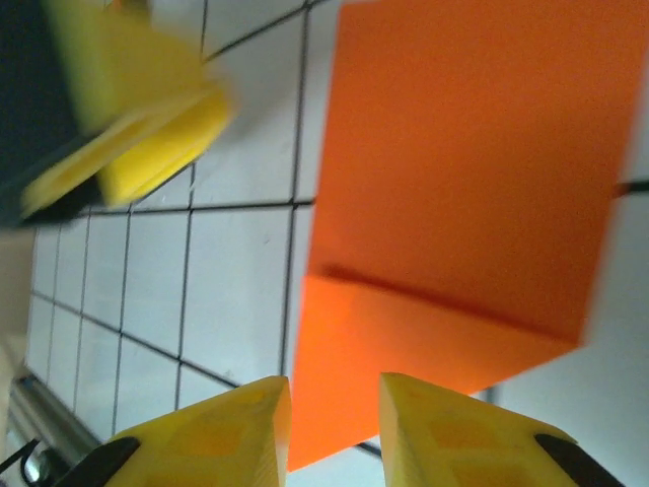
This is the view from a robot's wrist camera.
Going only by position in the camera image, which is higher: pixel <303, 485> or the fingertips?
In the camera image, the fingertips appear higher than pixel <303, 485>.
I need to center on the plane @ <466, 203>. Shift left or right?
I'd say right.
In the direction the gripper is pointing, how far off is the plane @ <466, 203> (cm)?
About 6.3 centimetres along the axis.
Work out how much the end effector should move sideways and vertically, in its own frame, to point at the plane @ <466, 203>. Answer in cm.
It's 4.7 centimetres to the right and 2.4 centimetres up.
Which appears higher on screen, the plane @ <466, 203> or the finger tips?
The plane @ <466, 203> is higher in the shot.
